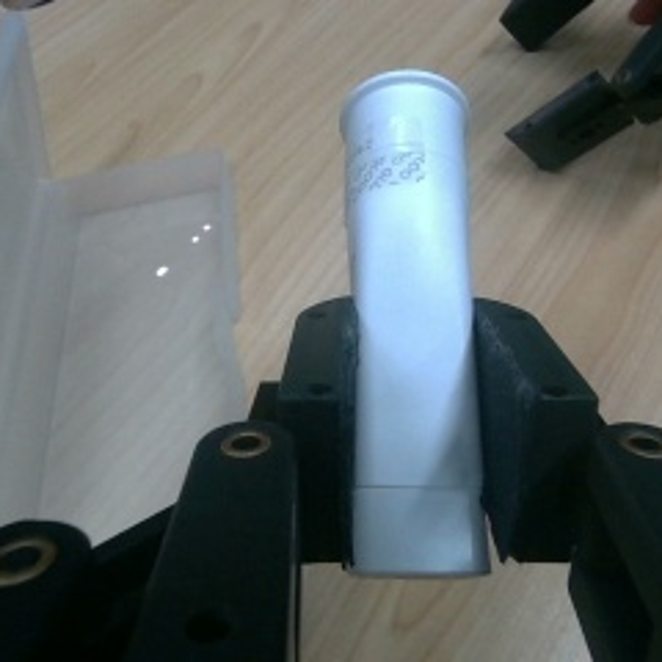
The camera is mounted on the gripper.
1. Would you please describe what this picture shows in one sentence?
A black gripper holds a white cylindrical tube above a light wood-grain surface, with a translucent plastic container on the left and parts of another black gripper at the upper right.
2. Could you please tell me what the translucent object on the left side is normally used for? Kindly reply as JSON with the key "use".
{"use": "holding or storing items"}
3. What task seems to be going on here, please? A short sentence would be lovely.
A robot gripper seems to be picking up or moving a white tube.
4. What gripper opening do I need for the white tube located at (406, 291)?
0.019 m
